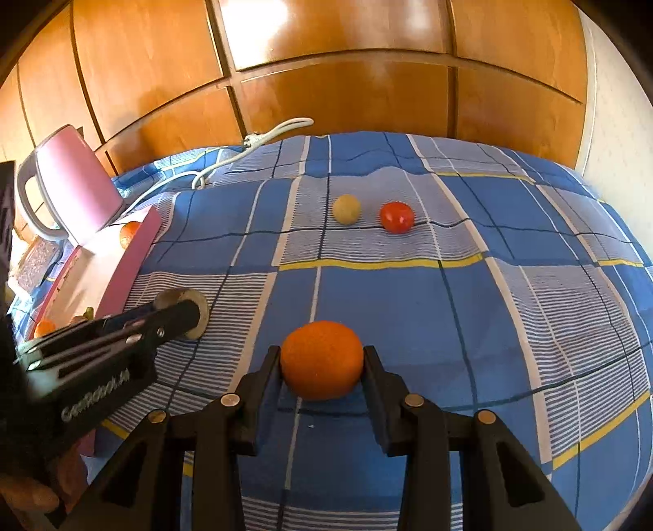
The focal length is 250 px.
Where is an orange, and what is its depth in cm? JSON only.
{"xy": [323, 353], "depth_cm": 9.9}
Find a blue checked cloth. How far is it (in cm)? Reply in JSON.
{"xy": [513, 299], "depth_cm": 13.4}
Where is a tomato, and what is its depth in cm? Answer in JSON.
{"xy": [398, 216], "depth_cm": 19.3}
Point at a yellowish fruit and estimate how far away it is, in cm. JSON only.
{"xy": [345, 210], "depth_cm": 21.3}
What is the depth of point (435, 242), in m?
0.19
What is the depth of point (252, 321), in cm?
16.5
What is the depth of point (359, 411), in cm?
11.3
